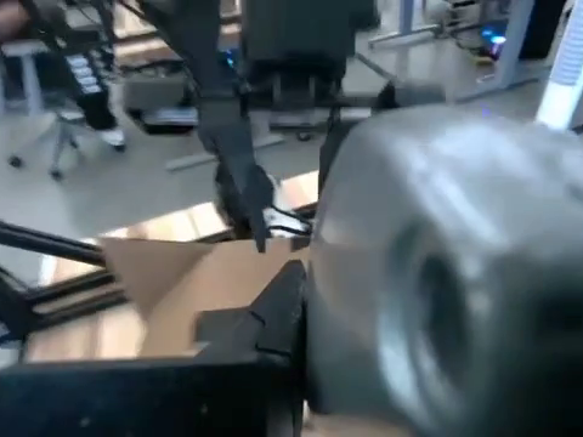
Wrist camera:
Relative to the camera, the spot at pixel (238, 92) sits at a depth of 21.8 cm.
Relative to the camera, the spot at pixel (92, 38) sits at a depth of 179.1 cm.
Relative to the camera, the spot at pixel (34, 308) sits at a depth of 60.7 cm.
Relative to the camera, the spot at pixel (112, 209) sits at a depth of 202.4 cm.
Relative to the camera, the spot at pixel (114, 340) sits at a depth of 57.4 cm.
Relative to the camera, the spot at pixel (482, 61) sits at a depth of 296.6 cm.
